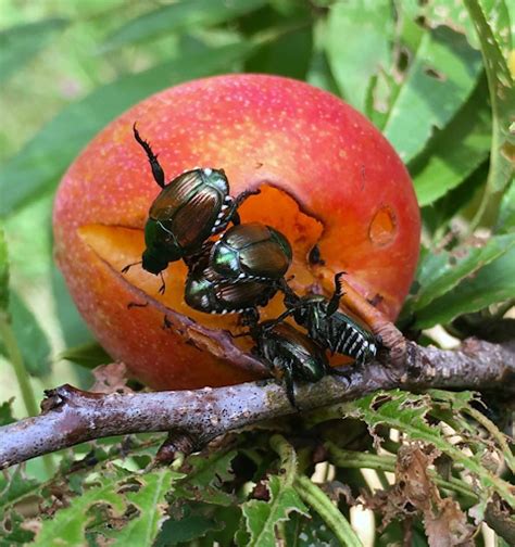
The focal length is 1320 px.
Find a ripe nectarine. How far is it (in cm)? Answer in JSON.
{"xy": [296, 199], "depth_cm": 15.7}
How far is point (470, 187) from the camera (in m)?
0.199
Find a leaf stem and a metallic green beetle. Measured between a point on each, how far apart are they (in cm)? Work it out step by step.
Leaf stem: pixel (390, 467), depth ≈ 15.4 cm
Metallic green beetle: pixel (185, 213), depth ≈ 15.1 cm
Offset in the image plane ≈ 3.8 cm
Depth offset = 15.4 - 15.1 = 0.3 cm
Total distance = √(offset in the image plane² + depth offset²) = √(3.8² + 0.3²) = 3.8 cm
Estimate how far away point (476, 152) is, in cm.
19.3
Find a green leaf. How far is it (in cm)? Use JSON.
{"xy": [431, 90], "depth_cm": 19.7}
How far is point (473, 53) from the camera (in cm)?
19.9
